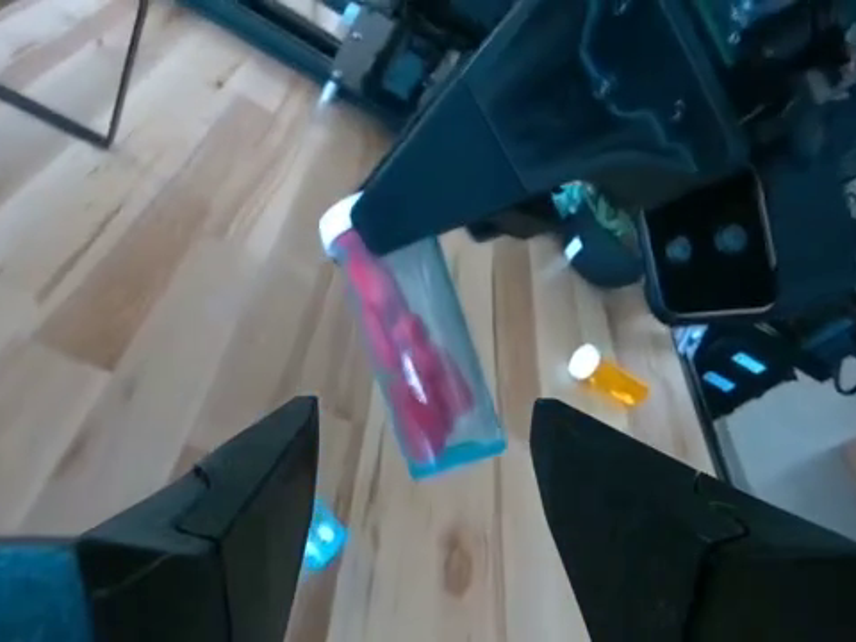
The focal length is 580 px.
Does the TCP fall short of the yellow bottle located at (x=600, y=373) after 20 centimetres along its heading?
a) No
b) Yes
b
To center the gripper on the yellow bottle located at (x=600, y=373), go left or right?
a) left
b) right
b
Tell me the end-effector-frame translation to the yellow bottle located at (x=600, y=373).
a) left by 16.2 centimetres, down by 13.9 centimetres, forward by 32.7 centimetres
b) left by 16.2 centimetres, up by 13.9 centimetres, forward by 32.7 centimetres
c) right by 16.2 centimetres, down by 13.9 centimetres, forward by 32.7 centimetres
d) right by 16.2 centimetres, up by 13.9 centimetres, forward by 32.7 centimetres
c
